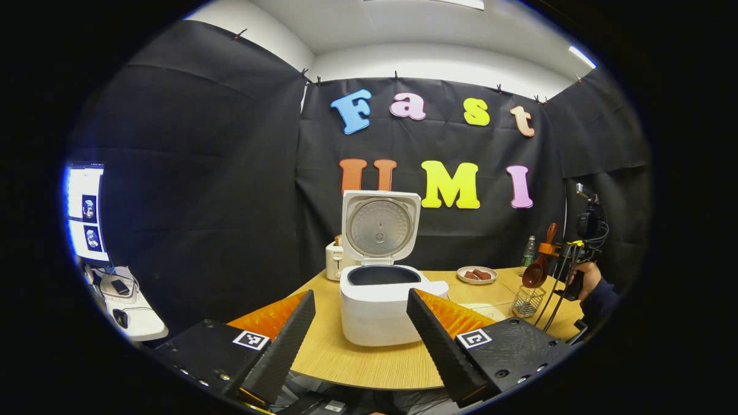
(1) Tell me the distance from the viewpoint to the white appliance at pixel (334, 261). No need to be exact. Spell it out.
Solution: seventy-three centimetres
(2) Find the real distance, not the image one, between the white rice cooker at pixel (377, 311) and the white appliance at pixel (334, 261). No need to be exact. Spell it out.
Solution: forty-five centimetres
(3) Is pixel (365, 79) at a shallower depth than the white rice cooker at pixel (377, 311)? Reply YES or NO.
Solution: NO
